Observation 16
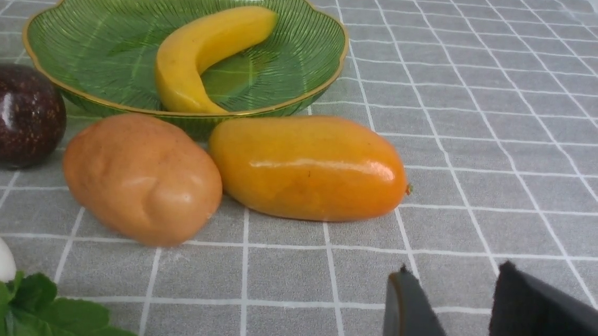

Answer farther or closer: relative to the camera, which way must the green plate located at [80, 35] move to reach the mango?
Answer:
closer
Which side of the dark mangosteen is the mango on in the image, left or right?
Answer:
right
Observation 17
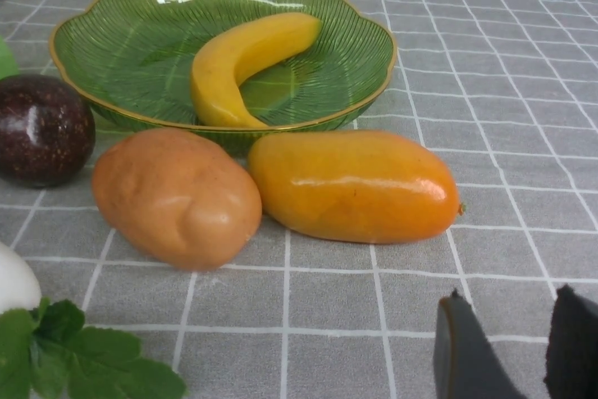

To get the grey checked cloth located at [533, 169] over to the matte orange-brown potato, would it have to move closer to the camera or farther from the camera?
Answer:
closer
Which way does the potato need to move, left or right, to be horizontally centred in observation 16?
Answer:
right
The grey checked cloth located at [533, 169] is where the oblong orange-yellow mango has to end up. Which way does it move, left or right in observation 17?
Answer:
right
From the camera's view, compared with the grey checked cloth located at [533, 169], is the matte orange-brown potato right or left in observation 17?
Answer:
left
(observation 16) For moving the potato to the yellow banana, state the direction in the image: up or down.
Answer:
up
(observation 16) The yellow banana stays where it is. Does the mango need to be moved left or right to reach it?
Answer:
left
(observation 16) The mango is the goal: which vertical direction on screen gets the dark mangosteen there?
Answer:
down
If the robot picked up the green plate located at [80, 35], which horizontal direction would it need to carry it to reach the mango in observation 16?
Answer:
right
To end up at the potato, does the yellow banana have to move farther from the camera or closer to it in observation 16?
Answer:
closer
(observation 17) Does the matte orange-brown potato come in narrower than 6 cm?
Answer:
no
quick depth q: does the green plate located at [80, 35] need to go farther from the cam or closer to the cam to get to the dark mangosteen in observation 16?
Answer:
closer
